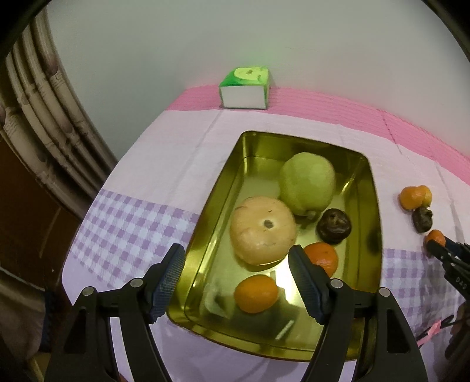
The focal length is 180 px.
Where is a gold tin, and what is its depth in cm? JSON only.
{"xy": [203, 306], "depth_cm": 15.9}
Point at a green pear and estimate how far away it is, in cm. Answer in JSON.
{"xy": [307, 179], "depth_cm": 16.6}
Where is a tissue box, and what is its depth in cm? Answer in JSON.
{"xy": [245, 88], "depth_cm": 31.0}
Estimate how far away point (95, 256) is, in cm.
19.7
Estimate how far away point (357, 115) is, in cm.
31.7
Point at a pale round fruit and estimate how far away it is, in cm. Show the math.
Position in the image: (263, 230)
Edge pixels: (256, 196), (269, 263)
Size in the image = √((269 − 256)² + (263 − 196)²) = 68 px
True size ≈ 6.2 cm
Depth = focal length × true size ÷ size in the image = 180 × 6.2 ÷ 68 = 16.4 cm
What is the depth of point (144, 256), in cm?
19.5
